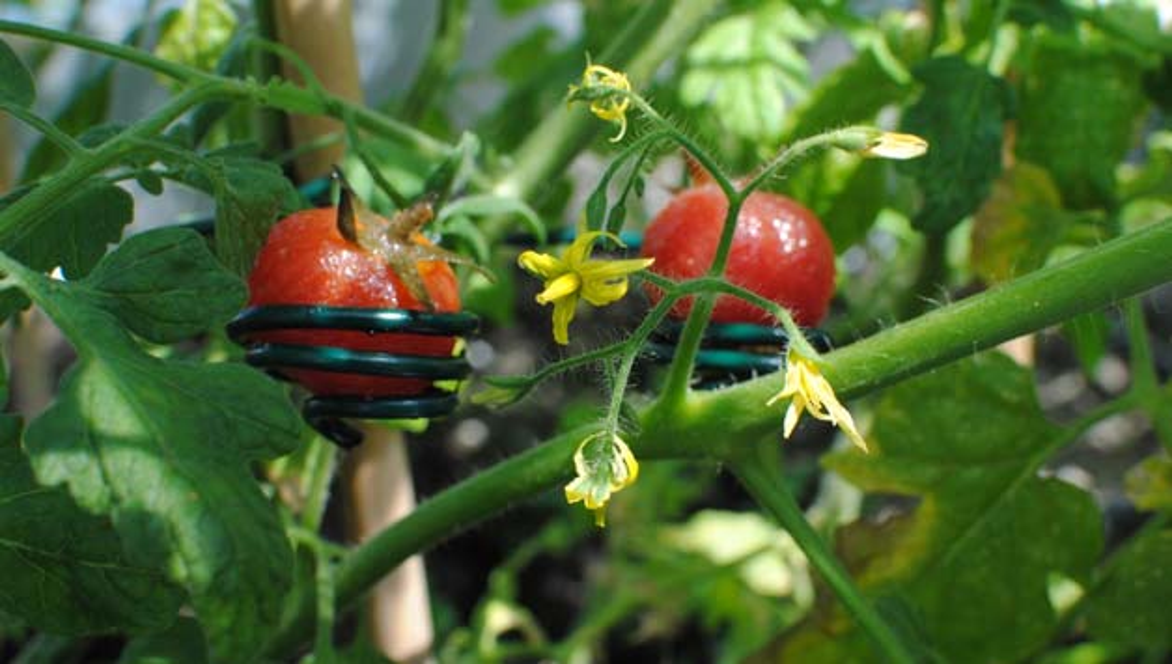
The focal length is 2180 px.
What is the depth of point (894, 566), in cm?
47.2
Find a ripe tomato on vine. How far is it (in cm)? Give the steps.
Position in the image: (355, 282)
Edges: (265, 241), (454, 338)
Size in pixels = √((454 − 265)² + (338 − 241)²) = 212 px
True size ≈ 3.8 cm
Distance from the camera = focal length × true size / size in pixels = 2180 × 3.8 / 212 = 39.1 cm
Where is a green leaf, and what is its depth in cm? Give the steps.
Position in the image: (954, 138)
Edges: (945, 232), (963, 60)
Size in pixels = √((963 − 945)² + (232 − 60)²) = 173 px
True size ≈ 3.5 cm
Distance from the camera = focal length × true size / size in pixels = 2180 × 3.5 / 173 = 44.1 cm
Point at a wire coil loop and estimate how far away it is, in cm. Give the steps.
Position in the image: (355, 360)
Edges: (228, 334), (465, 375)
Size in pixels = √((465 − 228)² + (375 − 334)²) = 241 px
True size ≈ 4.3 cm
Distance from the camera = focal length × true size / size in pixels = 2180 × 4.3 / 241 = 38.9 cm
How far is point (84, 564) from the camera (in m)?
0.36
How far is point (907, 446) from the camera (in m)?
0.47
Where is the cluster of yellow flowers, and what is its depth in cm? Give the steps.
Position in the image: (611, 288)
Edges: (603, 523), (629, 83)
Size in pixels = √((629 − 603)² + (523 − 83)²) = 441 px
True size ≈ 6.8 cm
Distance from the camera = focal length × true size / size in pixels = 2180 × 6.8 / 441 = 33.6 cm
